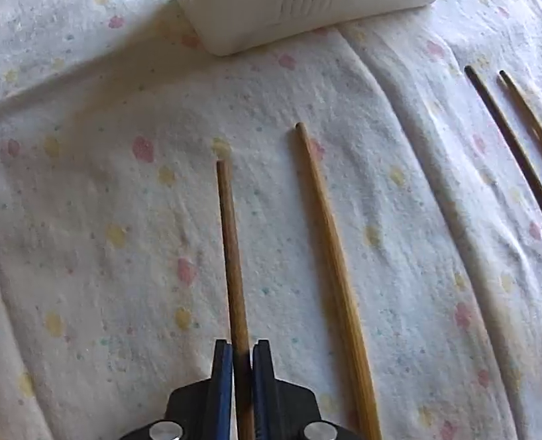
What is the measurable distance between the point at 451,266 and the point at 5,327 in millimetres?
179

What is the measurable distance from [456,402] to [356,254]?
2.97 inches

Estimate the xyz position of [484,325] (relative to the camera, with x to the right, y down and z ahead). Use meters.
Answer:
(0.091, 0.042, 0.151)

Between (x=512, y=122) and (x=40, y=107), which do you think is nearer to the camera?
(x=40, y=107)

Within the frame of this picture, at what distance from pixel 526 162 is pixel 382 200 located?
3.40 inches

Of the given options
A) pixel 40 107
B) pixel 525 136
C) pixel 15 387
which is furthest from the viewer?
pixel 525 136

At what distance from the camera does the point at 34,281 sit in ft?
0.44

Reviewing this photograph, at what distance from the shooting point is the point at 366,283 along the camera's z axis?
0.488ft

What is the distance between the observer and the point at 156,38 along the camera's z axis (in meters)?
0.16

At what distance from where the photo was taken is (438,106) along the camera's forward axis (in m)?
0.17

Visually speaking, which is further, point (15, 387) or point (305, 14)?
point (305, 14)

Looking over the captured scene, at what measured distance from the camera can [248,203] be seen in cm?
15.0

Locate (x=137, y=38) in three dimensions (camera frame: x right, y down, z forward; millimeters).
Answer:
(-57, -82, 161)

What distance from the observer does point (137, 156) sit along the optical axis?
149mm

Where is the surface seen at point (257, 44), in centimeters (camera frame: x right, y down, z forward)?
(-0.5, -7.5, 16.3)

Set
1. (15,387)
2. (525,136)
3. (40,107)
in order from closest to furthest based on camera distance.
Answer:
(15,387), (40,107), (525,136)

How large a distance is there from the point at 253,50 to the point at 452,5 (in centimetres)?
12.1

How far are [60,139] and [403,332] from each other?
15.5 centimetres

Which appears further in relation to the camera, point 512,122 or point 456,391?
point 512,122

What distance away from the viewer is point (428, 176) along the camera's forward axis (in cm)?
16.1

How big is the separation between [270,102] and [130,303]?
0.10 metres

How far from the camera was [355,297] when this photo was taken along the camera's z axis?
147mm

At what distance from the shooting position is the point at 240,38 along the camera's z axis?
154 mm
